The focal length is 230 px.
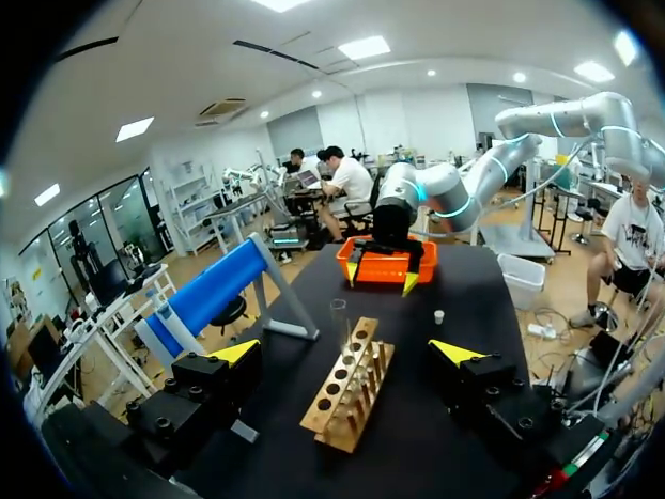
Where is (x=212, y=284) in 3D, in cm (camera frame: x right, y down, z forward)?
(-20.0, 5.6, 33.6)

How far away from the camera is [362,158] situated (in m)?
4.64

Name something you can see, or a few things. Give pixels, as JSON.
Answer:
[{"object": "rack", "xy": [348, 388]}]

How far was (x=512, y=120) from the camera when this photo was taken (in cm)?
42.8

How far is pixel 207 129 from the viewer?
4165mm

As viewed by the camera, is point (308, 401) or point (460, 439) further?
point (308, 401)

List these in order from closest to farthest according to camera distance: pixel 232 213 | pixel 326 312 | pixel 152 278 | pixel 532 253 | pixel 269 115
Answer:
pixel 326 312 → pixel 152 278 → pixel 532 253 → pixel 232 213 → pixel 269 115

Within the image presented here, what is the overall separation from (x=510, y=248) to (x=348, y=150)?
4.49 m

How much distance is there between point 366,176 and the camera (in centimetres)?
239.7

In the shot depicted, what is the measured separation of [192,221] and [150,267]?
2.87 metres

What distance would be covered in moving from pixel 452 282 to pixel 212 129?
5.67 meters

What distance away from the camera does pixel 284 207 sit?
3.18 meters

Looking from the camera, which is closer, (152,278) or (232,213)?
(152,278)

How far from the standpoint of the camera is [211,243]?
4.43m

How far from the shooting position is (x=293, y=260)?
9.037 ft

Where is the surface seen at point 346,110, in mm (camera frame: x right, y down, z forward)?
(314, -3411, 4807)

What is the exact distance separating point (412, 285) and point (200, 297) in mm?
346

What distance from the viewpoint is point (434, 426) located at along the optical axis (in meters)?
0.26
